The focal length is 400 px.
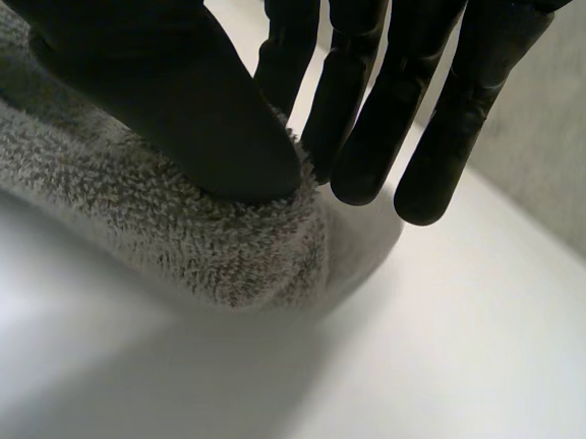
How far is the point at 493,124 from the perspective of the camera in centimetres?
61.3

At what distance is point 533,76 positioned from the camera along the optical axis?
0.571 m

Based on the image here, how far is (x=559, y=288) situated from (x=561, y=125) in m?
0.273

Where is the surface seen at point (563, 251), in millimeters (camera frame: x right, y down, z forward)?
(387, 46, 564)

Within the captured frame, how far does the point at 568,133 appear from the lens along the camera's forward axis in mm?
562

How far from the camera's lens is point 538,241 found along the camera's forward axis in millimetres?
525

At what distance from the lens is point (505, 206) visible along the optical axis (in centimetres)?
58.0

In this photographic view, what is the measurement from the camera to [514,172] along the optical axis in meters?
0.612

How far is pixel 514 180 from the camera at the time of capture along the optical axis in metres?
0.614

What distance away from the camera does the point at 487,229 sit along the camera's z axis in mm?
451

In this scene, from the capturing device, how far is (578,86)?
0.544 metres

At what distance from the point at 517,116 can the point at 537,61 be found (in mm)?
79

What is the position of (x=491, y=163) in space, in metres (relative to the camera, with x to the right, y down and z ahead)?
(0.316, -0.090, 0.627)

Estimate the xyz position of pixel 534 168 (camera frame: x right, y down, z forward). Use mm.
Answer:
(365, -78, 595)
